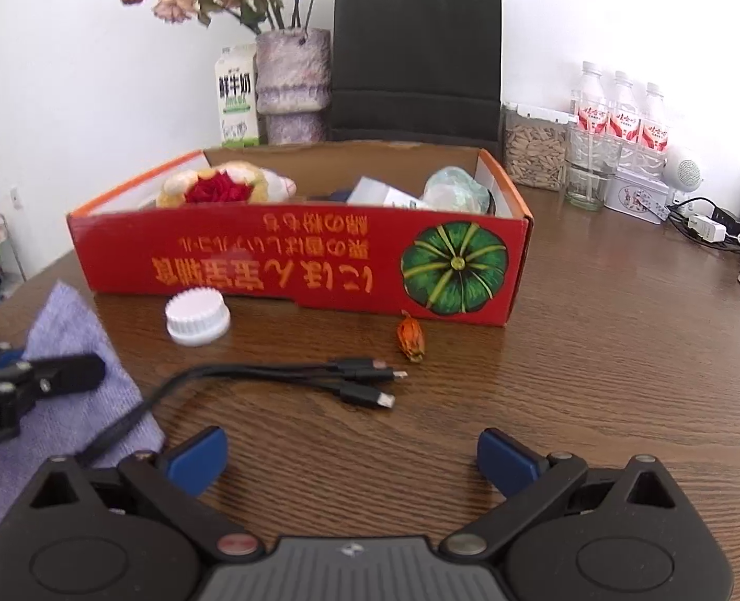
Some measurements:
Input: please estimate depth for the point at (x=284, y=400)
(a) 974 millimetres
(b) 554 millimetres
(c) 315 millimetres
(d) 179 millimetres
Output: (d) 179 millimetres
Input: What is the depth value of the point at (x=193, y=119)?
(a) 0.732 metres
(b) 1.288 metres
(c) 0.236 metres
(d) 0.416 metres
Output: (a) 0.732 metres
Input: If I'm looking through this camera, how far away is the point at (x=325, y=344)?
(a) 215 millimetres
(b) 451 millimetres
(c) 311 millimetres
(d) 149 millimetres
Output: (a) 215 millimetres
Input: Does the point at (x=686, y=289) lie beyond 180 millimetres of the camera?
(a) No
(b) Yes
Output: (b) Yes
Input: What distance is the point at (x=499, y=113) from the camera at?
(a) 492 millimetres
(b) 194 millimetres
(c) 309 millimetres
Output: (a) 492 millimetres
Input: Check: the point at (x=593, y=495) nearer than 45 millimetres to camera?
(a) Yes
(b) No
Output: (b) No
